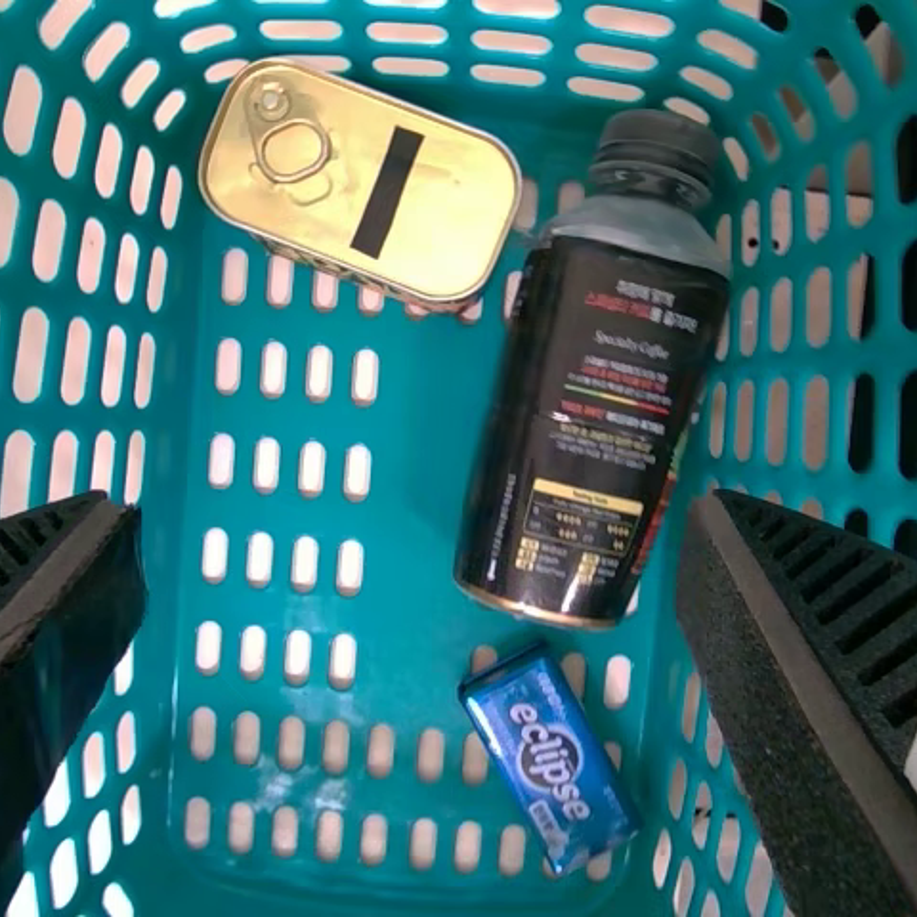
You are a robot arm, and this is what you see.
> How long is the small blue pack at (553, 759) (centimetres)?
Approximately 7.8 centimetres
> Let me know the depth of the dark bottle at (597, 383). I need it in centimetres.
Approximately 22.4 centimetres
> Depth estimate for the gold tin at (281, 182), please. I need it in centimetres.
Approximately 24.1 centimetres
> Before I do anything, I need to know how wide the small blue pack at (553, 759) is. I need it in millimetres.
Approximately 37 millimetres
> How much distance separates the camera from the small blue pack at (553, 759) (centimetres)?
Approximately 27.3 centimetres
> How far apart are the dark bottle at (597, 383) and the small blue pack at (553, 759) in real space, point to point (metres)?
Approximately 0.143 metres
